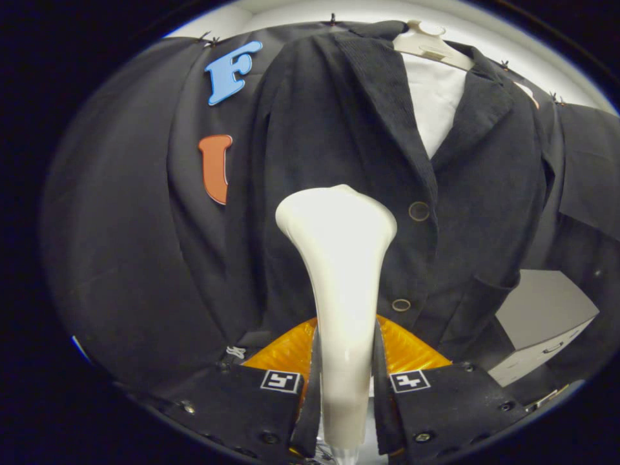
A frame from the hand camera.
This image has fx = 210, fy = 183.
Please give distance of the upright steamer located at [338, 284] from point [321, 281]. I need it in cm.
1.1 centimeters.
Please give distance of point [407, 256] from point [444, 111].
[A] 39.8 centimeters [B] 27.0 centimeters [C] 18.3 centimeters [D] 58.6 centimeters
C
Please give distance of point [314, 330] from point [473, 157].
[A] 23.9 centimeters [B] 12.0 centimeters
A
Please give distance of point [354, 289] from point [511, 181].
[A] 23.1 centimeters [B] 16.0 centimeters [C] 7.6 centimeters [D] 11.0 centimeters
A
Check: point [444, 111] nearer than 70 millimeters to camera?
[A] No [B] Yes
A
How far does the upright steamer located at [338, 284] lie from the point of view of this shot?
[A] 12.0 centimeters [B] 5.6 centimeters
A
